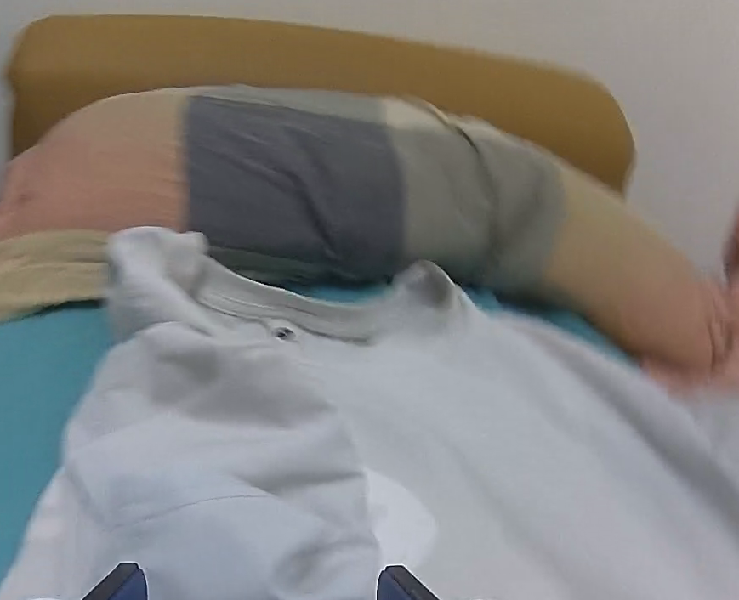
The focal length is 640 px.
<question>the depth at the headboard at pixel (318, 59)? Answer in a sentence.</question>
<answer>The headboard at pixel (318, 59) lies at roughly 27.4 inches from the camera.</answer>
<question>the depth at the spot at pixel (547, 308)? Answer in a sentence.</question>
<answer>The spot at pixel (547, 308) lies at roughly 19.6 inches from the camera.</answer>
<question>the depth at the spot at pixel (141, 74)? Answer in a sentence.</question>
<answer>The spot at pixel (141, 74) lies at roughly 24.2 inches from the camera.</answer>
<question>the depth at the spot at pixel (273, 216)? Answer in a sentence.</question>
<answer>The spot at pixel (273, 216) lies at roughly 15.9 inches from the camera.</answer>
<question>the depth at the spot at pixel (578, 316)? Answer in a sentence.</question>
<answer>The spot at pixel (578, 316) lies at roughly 19.5 inches from the camera.</answer>
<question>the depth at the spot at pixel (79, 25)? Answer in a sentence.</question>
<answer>The spot at pixel (79, 25) lies at roughly 24.7 inches from the camera.</answer>
